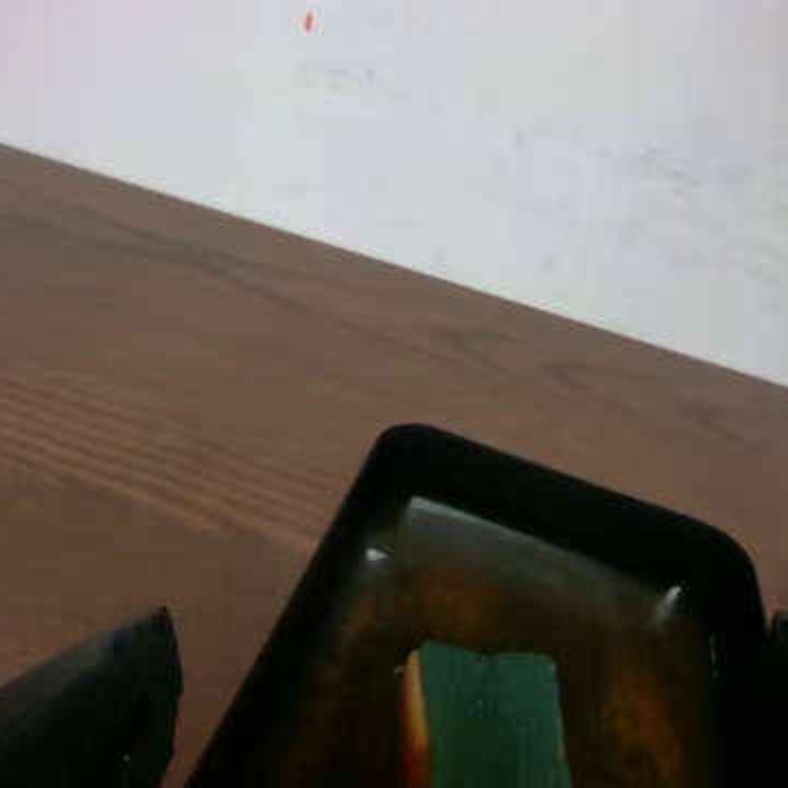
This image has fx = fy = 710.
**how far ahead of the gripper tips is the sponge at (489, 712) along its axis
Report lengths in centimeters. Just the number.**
9.6

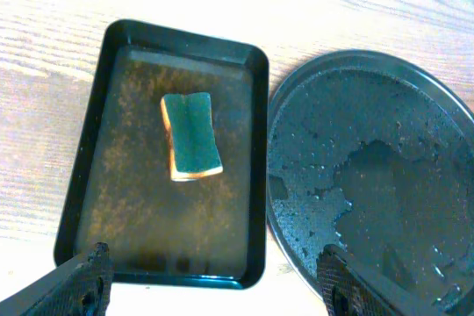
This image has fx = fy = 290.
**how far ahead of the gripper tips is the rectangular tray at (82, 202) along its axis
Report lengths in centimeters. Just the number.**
16.3

